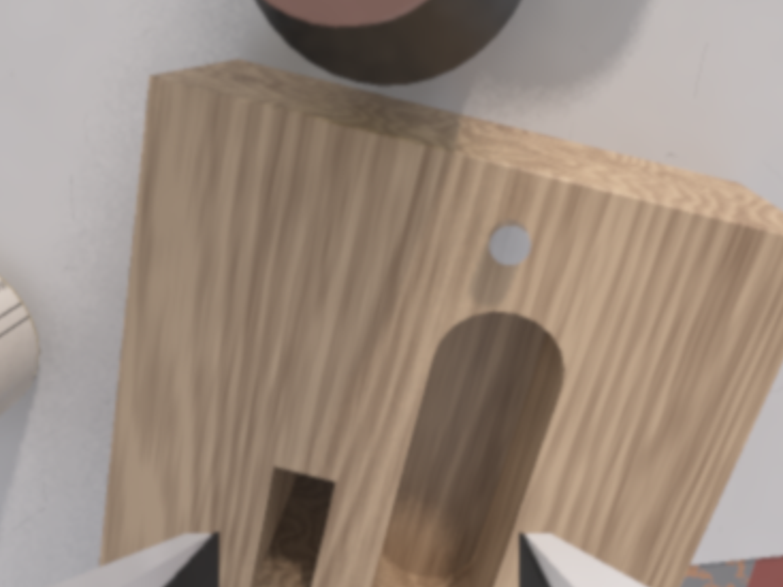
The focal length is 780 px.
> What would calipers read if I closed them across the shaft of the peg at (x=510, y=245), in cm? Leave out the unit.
0.9
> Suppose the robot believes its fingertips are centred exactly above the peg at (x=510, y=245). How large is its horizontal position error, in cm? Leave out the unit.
7.0
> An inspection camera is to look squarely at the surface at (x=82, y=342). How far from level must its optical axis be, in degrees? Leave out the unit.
90
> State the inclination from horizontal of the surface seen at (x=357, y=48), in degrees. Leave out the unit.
68
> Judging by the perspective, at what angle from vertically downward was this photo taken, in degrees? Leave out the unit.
21
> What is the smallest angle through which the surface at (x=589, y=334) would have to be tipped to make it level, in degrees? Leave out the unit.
0
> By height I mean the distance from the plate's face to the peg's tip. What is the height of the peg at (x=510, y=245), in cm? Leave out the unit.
0.6
